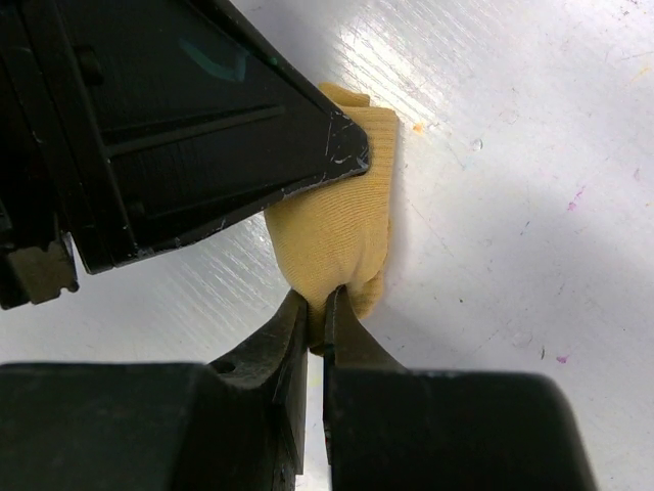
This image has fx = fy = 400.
> Which lies at a shorter distance from the camera: the point at (500, 288) or the point at (261, 289)?
A. the point at (500, 288) B. the point at (261, 289)
A
> Does the point at (523, 33) appear deeper in the image than the point at (226, 70)?
A. No B. Yes
B
> Need to know the nearer one: the point at (403, 144) or the point at (462, 416).
A. the point at (403, 144) B. the point at (462, 416)
B
> Tell me how far it is between the point at (79, 279) and the point at (403, 144).
A. 91 mm B. 161 mm C. 285 mm
B
> How far does the camera sit from the point at (79, 279)?
A. 1857 mm B. 867 mm C. 405 mm D. 189 mm
D
> Give an estimate of the distance between the point at (523, 33) and the point at (226, 70).
A. 97 mm B. 49 mm
A
> Estimate the real-world distance between the point at (261, 289) and the point at (462, 416).
A. 142 mm B. 285 mm C. 71 mm D. 572 mm
A
